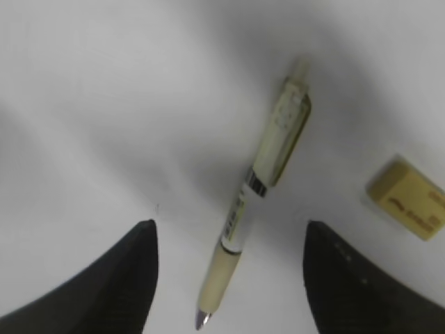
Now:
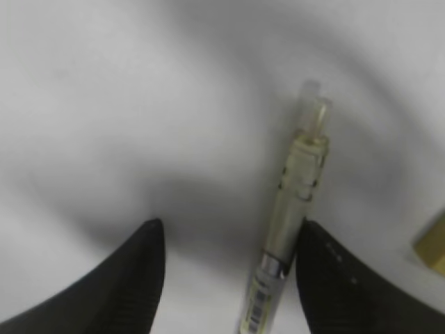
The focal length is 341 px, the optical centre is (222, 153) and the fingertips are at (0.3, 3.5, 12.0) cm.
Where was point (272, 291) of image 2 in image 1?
[245, 199]
